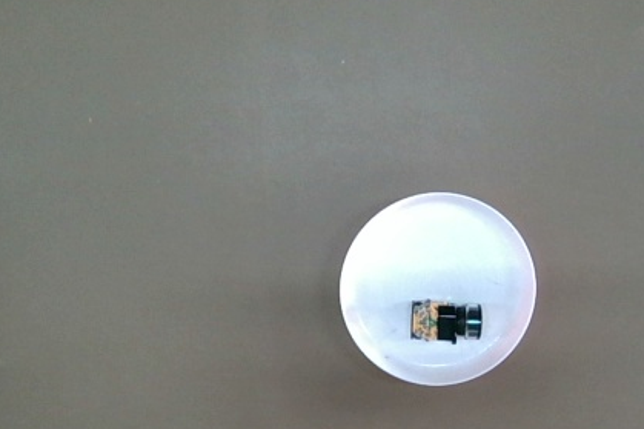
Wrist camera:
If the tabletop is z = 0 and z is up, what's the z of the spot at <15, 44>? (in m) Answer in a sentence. Relative to the tabletop, the height of the spot at <15, 44> is 0.000 m.
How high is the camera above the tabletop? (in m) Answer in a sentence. The camera is 0.573 m above the tabletop.
